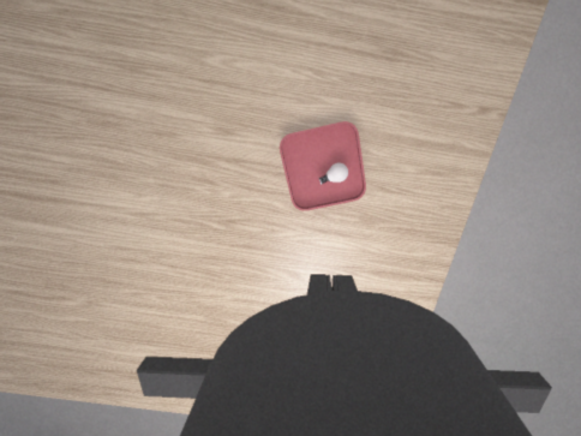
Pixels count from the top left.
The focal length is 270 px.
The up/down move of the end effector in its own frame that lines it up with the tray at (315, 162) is 0.02m up.
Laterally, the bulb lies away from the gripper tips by 0.02m to the right.
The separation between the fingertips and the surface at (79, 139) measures 0.40m.
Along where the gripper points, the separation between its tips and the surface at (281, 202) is 0.25m.
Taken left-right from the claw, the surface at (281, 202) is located 0.05m to the left.
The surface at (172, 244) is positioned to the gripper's left.
